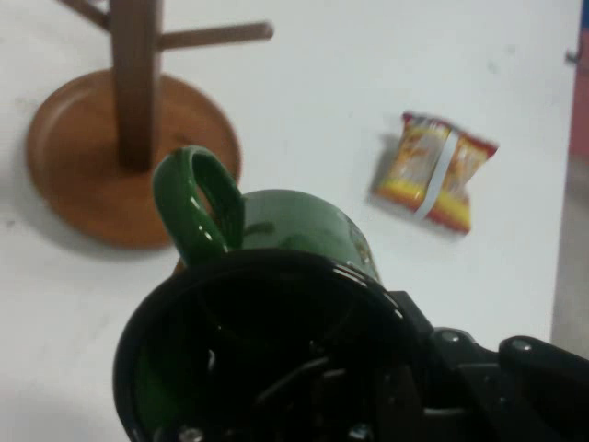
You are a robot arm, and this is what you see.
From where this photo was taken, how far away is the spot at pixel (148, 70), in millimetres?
304 millimetres
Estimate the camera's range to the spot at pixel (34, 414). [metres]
0.338 metres
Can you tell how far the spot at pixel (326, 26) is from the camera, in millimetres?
525 millimetres
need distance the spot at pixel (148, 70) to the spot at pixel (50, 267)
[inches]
6.2 inches
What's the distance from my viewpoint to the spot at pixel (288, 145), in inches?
18.2 inches
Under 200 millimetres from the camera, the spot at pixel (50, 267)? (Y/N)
N
